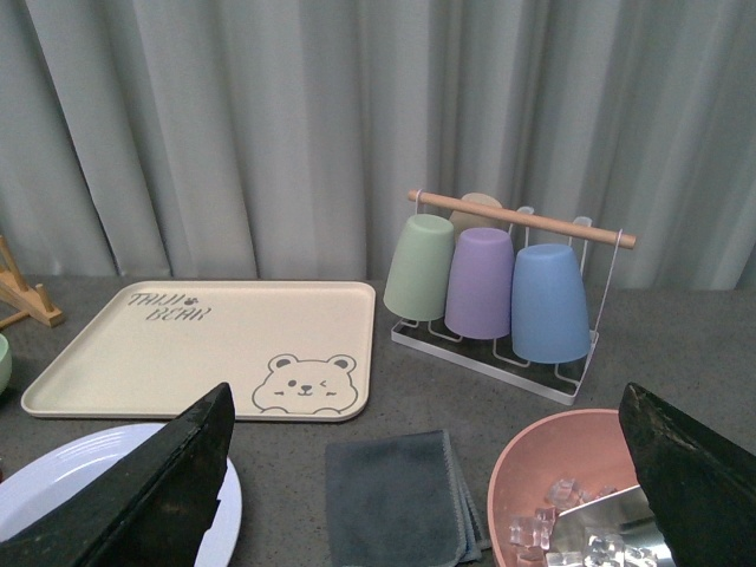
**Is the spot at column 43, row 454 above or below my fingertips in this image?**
Below

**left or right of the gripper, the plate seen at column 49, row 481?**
Left

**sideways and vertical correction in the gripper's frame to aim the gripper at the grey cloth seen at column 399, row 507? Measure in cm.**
0.9cm to the right, 28.8cm down

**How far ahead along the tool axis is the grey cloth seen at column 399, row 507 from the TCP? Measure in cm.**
17.5cm

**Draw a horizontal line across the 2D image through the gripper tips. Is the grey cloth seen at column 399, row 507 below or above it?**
Below

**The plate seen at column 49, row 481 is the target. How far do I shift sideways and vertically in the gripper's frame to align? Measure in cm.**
29.5cm to the left, 27.7cm down

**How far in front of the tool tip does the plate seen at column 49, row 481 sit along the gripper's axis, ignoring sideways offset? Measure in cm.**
19.0cm

